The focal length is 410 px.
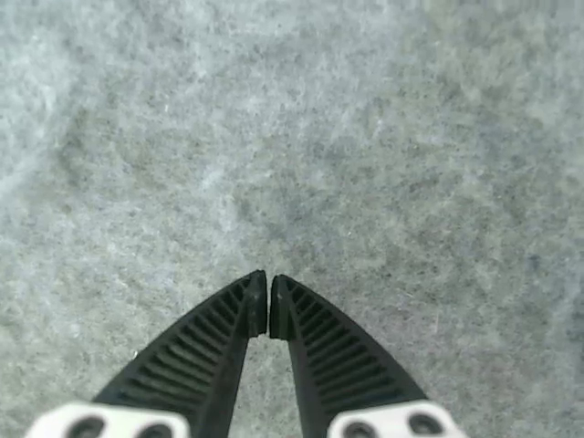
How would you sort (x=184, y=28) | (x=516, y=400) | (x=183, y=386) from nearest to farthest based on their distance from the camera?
(x=183, y=386), (x=184, y=28), (x=516, y=400)

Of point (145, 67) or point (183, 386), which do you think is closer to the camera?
point (183, 386)

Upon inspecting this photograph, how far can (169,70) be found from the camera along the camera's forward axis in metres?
0.120

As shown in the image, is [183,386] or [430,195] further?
[430,195]

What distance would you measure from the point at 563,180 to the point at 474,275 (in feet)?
0.131

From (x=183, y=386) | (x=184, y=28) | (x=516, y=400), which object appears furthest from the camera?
(x=516, y=400)

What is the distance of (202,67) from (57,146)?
0.162 ft

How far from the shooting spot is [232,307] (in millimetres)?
112

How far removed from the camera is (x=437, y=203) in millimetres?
129

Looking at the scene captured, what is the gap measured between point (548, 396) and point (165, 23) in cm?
17.3

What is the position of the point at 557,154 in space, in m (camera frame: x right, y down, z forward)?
(0.079, -0.020, 0.127)

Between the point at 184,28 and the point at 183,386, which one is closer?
the point at 183,386

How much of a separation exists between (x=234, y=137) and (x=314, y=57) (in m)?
0.033

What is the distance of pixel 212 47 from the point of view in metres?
0.119

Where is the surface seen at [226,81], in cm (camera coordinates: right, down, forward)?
(-2.2, -4.0, 12.1)

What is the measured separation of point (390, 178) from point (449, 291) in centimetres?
4.2

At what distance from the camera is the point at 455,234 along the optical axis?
131 mm

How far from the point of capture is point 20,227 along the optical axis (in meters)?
0.127

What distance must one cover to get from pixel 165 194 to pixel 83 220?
2.6cm

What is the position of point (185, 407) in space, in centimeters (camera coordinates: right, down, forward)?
(-2.2, 3.5, 7.8)

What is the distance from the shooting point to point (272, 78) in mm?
121

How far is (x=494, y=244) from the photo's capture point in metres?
0.132

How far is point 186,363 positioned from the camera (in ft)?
0.292
